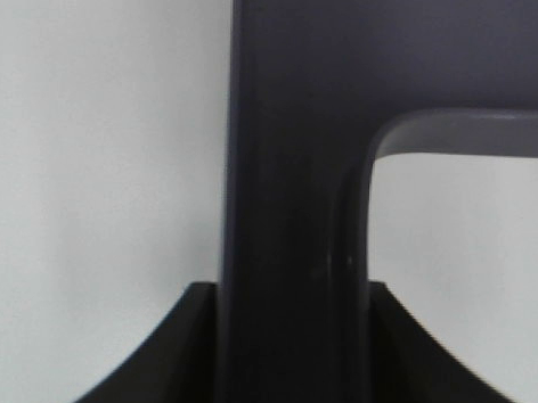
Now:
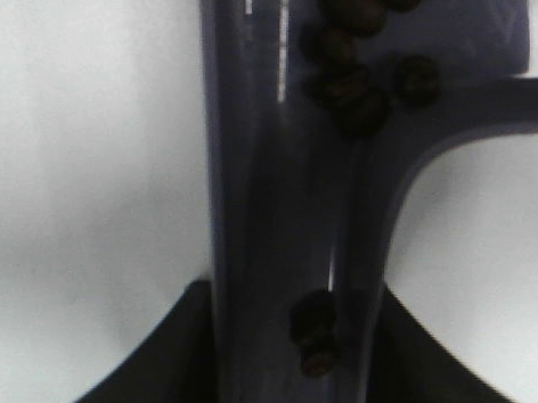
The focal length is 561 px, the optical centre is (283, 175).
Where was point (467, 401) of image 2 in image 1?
on the gripper
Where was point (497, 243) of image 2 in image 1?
hidden
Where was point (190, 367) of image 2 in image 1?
on the gripper
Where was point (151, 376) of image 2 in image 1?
on the gripper
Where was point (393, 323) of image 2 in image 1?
on the gripper
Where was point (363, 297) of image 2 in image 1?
on the gripper
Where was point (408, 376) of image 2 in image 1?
on the gripper
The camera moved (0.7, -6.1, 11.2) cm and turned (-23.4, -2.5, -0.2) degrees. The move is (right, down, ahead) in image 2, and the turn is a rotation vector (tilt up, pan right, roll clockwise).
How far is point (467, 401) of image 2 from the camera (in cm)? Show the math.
In image 1: it moves with the camera, so can't triangulate
Depth ≈ 7.5 cm
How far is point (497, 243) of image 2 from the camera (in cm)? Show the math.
In image 1: hidden, so can't triangulate
Depth ≈ 11.8 cm
